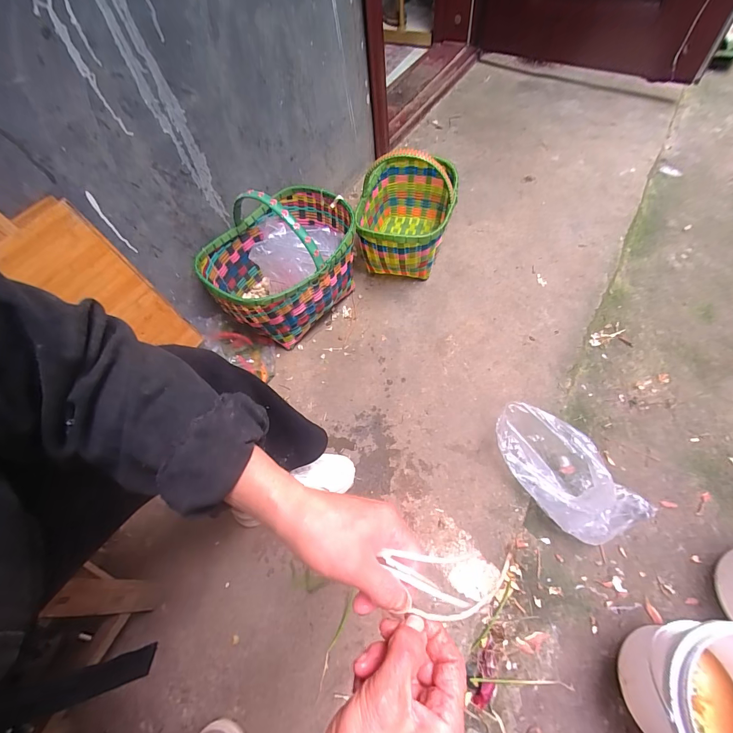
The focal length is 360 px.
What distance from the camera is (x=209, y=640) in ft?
2.089

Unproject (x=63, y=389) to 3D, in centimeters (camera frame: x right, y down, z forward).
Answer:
(-21.7, 1.6, 25.6)

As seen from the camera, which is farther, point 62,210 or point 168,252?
point 168,252

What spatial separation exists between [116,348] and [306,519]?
0.203 meters

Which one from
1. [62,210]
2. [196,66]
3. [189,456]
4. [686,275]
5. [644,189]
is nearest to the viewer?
[189,456]

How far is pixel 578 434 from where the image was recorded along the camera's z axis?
651mm

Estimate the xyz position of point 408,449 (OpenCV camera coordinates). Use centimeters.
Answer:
(9.3, 18.2, 78.7)

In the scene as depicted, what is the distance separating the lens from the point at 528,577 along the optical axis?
683 mm

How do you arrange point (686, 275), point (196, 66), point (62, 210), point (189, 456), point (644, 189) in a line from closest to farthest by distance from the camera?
1. point (189, 456)
2. point (62, 210)
3. point (196, 66)
4. point (686, 275)
5. point (644, 189)

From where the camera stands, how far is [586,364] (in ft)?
2.927

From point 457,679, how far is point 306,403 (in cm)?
66.4

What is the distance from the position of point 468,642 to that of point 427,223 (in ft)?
3.415

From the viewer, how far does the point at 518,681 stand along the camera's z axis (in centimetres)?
61.2

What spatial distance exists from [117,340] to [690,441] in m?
1.054

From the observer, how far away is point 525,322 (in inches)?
36.13

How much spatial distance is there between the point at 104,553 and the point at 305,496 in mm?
696

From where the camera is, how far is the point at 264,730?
22.81 inches

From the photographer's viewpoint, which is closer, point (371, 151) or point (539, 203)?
point (539, 203)

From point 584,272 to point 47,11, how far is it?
46.21 inches

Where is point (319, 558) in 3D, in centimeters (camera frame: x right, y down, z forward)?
(-3.2, 13.2, 24.6)

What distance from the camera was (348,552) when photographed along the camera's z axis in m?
0.247

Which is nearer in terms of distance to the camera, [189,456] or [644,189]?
[189,456]

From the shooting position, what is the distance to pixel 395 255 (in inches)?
35.59
